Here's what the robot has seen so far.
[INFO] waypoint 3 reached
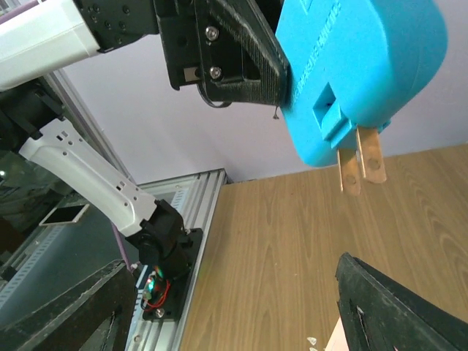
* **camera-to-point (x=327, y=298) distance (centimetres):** 42.1
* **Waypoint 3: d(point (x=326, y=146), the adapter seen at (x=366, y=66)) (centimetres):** 3.4
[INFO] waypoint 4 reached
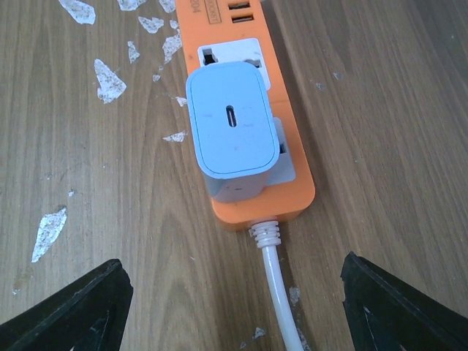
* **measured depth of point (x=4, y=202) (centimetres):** 15.8
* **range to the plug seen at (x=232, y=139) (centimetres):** 9.4
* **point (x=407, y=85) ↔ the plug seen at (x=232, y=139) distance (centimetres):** 15.5
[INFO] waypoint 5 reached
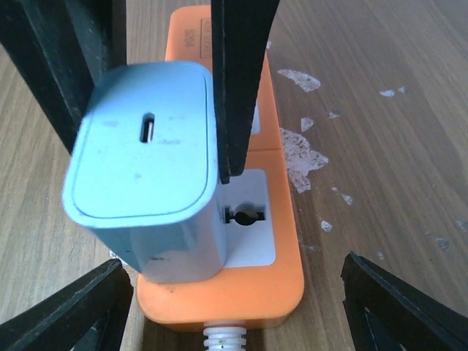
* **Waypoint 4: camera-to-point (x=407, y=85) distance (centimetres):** 18.7
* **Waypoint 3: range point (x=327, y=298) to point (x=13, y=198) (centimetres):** 321.9
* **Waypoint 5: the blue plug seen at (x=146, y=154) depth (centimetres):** 5.3
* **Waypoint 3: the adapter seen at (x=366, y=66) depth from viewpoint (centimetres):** 7.0
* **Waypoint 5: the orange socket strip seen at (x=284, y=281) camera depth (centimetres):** 8.1
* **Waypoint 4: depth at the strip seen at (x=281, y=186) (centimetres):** 13.3
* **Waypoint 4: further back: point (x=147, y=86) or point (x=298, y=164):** point (x=147, y=86)
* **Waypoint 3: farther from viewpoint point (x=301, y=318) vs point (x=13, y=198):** point (x=13, y=198)
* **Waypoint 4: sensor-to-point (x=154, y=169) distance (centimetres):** 16.6
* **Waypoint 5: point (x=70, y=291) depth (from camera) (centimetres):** 6.8
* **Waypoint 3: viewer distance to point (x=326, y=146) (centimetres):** 9.9
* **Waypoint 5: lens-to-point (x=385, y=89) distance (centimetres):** 17.2
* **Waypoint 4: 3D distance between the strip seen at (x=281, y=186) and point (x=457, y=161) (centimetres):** 12.1
